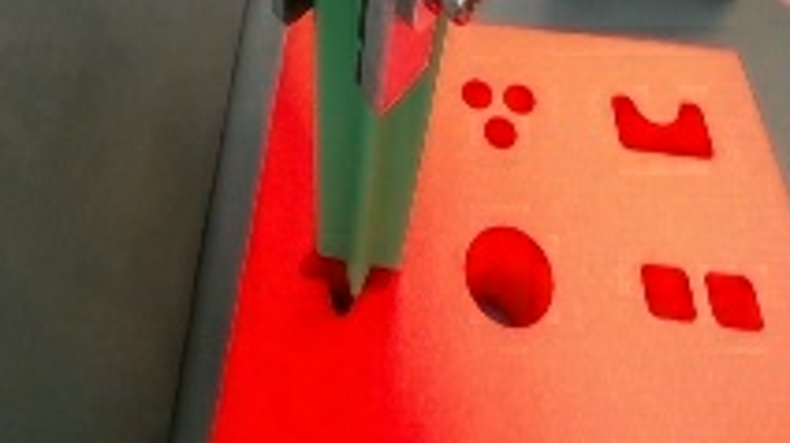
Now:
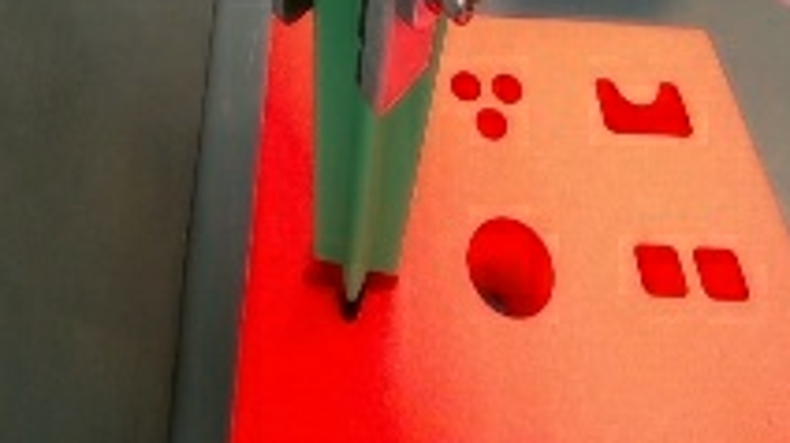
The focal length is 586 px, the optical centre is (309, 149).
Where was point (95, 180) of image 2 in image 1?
[111, 162]
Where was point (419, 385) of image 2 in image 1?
[406, 383]
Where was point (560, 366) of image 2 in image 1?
[553, 379]
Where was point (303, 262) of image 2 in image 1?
[301, 255]
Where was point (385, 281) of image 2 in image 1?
[381, 279]
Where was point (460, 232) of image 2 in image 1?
[459, 237]
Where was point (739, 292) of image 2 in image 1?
[753, 321]
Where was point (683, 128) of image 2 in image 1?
[704, 150]
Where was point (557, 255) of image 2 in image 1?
[558, 267]
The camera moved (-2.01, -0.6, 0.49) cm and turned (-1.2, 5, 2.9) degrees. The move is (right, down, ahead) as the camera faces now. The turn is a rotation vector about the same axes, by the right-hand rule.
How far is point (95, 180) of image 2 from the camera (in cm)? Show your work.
Match in image 1: (111, 162)
Lens distortion: small
Without the rotation = (111, 162) rotated by (1.2, -5, -2.9) degrees = (53, 162)
Shift in x = 53 - 95 = -42 px
Pixels from centre = 53 - 309 = -256 px
Depth = (focal length * move right - pixels from centre * move ahead) / shift = (586 * (-2.01) - (-256) * 0.49) / (-42) = (-1177.86 - (-125.44)) / (-42) = -1052.42 / (-42) = 25.1 cm
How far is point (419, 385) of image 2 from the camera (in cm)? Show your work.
Match in image 1: (406, 383)
Lens distortion: small, but non-square pixels can throw off triangulation
Depth: about 21.4 cm
